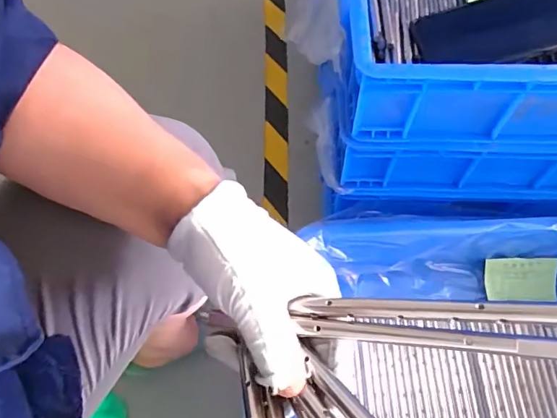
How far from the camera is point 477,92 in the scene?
40.5 cm

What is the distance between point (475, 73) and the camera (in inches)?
14.96

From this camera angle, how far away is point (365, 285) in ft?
2.068

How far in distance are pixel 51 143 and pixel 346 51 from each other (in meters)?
0.356

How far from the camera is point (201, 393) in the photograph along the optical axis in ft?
2.198

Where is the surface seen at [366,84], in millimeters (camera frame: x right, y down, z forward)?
(78, -109, 406)

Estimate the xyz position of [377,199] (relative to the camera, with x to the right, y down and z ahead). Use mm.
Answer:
(128, -11, 584)

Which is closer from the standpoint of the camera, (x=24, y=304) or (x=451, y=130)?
(x=24, y=304)

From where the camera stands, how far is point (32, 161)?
0.284 metres

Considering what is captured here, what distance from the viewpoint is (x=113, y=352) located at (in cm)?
38.6

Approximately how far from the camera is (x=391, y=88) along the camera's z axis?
40.3 cm

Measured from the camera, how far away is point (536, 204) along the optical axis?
22.93 inches

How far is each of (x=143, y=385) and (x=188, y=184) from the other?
0.521 metres

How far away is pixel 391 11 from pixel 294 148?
42.2 centimetres

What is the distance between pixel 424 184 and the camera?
56.5 cm

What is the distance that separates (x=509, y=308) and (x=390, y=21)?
351 millimetres

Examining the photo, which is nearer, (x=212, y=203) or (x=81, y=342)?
(x=212, y=203)

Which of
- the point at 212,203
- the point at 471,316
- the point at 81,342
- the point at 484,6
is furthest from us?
the point at 484,6

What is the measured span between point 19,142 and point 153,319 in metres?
0.176

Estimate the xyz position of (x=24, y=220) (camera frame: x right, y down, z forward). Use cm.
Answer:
(-18.8, 0.9, 35.0)

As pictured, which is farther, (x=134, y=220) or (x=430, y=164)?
(x=430, y=164)

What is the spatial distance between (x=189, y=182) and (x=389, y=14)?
315mm

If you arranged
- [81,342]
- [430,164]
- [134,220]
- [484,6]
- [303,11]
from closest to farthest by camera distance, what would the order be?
[134,220]
[81,342]
[484,6]
[430,164]
[303,11]
